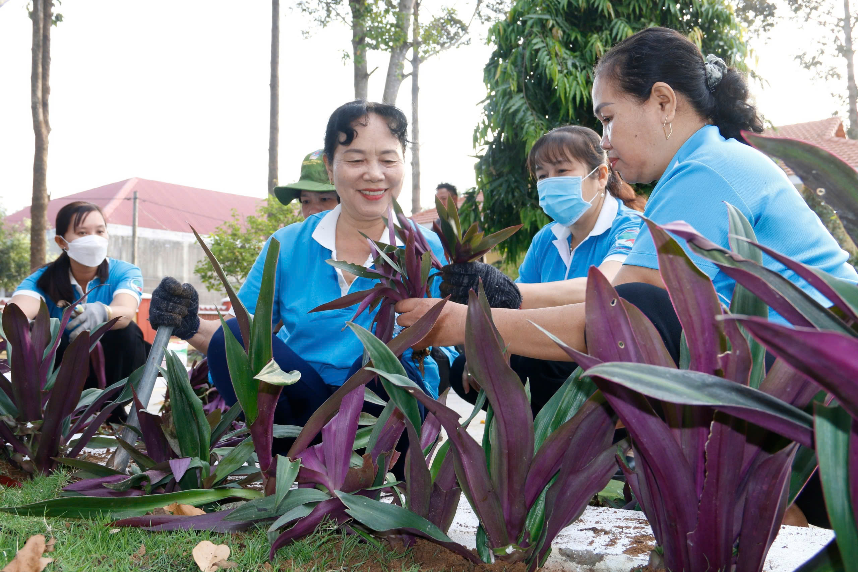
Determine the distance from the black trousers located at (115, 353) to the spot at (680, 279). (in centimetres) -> 169 cm.
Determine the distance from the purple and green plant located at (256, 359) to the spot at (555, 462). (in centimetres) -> 43 cm.
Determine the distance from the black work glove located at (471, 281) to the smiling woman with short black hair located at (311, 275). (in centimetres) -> 49 cm.
